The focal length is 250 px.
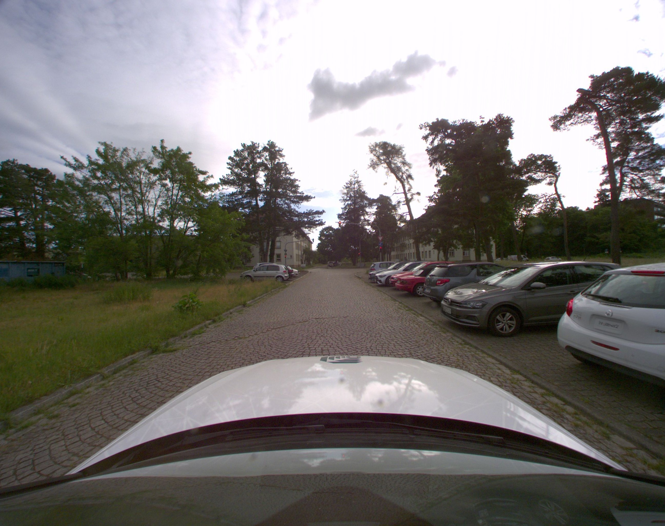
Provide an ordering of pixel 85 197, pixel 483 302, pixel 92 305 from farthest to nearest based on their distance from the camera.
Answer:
pixel 85 197 > pixel 92 305 > pixel 483 302

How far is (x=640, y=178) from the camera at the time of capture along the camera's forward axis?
39.0 meters

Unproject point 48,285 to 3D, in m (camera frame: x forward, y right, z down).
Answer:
(14.28, -16.58, 1.38)

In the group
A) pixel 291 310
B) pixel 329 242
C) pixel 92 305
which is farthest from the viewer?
pixel 329 242

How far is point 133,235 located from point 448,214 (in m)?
24.7

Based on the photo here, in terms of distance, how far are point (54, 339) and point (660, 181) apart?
66.6m

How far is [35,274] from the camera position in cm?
1540

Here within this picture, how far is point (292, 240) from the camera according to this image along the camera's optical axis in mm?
68526

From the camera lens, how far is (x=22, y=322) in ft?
22.9

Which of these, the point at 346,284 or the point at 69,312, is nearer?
the point at 69,312

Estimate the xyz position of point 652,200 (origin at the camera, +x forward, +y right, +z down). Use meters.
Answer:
(39.35, 49.88, -9.48)

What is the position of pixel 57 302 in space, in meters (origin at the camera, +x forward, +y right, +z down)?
(10.03, -11.29, 1.61)

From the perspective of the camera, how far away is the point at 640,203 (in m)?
40.6

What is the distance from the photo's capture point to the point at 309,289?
13.7m

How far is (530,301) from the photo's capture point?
504cm

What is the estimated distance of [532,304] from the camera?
5.04 metres

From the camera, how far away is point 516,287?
5172 mm

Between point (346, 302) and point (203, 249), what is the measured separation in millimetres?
12345

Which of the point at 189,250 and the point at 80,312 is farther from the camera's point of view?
the point at 189,250

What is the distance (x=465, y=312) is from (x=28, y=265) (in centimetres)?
2348

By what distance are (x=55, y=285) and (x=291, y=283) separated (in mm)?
13670

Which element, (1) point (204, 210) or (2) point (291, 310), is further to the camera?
(1) point (204, 210)

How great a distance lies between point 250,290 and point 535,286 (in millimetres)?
11954
